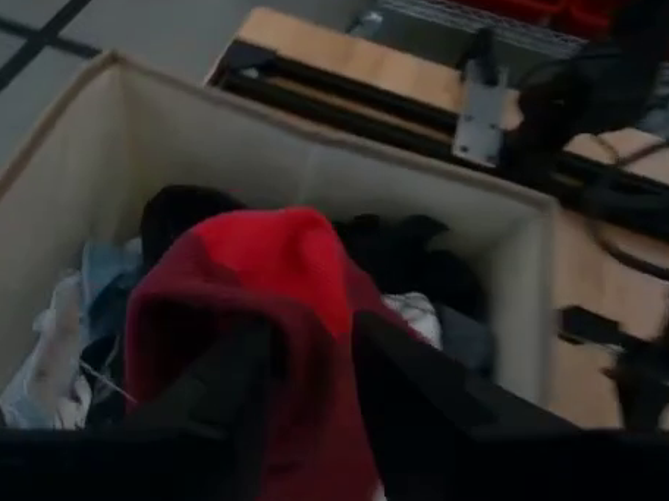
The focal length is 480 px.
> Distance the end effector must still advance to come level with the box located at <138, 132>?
241 mm.
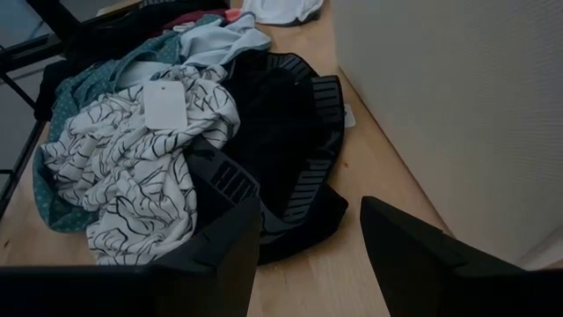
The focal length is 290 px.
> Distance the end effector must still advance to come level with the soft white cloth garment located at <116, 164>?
144 mm.
